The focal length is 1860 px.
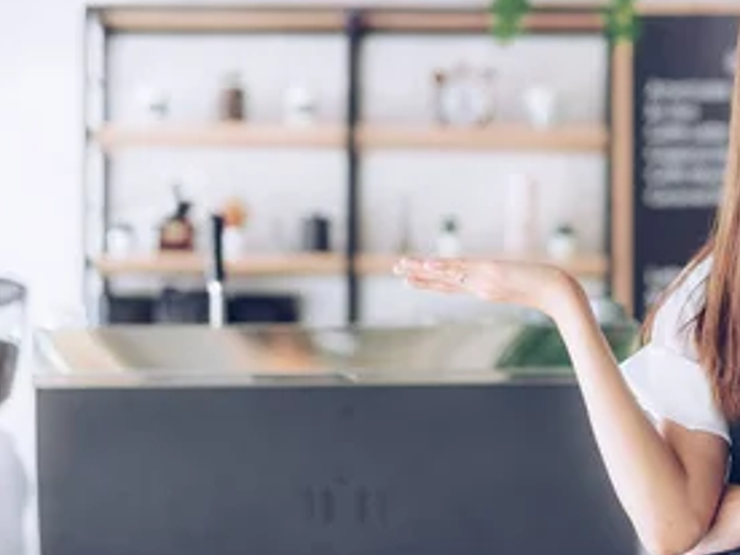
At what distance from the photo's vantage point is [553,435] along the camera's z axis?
2.46 meters

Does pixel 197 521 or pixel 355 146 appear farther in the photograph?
pixel 355 146

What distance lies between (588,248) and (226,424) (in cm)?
240

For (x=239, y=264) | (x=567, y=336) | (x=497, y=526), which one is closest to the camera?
(x=567, y=336)

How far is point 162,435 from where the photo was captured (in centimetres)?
253

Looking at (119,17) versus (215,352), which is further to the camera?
(119,17)

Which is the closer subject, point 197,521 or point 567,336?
point 567,336

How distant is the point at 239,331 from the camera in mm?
2540

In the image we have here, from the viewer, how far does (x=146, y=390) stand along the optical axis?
2548 millimetres

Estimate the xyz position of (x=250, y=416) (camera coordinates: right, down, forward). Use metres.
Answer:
(-0.16, 0.19, 2.52)

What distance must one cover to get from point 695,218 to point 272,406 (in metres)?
2.36

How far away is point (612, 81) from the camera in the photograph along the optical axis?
4.69 meters

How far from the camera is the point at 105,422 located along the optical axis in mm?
2547

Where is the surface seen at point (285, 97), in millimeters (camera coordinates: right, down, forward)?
(-215, -462, 4844)

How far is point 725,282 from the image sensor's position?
1493mm

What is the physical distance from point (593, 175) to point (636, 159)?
17 cm

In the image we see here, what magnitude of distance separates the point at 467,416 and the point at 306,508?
247 millimetres

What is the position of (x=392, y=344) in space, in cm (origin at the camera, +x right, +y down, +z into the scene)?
(3, 9, 252)

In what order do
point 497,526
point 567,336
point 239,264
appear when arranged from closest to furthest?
point 567,336 < point 497,526 < point 239,264

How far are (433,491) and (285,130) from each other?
232cm

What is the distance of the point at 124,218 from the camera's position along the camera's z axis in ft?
15.9

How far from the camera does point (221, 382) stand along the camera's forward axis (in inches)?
100

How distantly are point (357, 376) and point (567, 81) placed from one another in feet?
8.08
